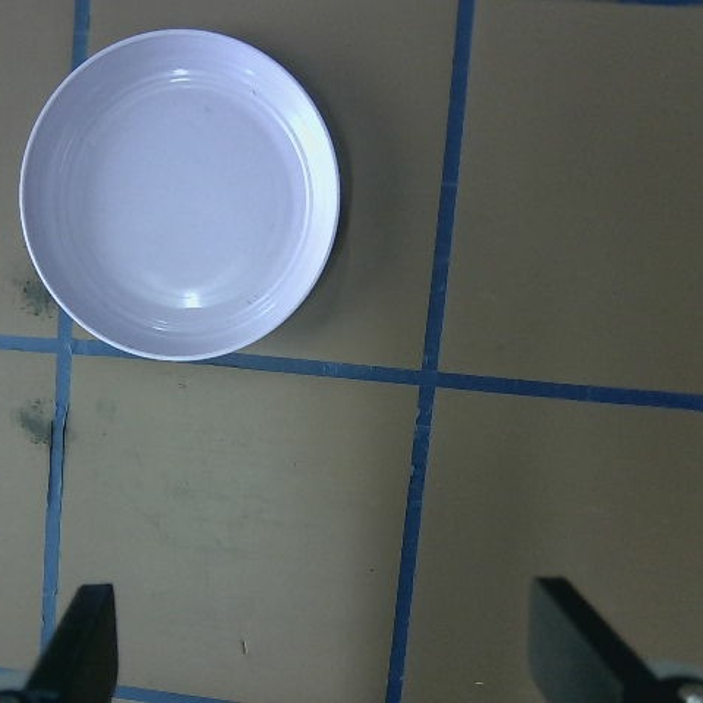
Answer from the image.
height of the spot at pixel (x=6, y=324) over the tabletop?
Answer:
~0.0cm.
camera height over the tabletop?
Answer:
~43.2cm.
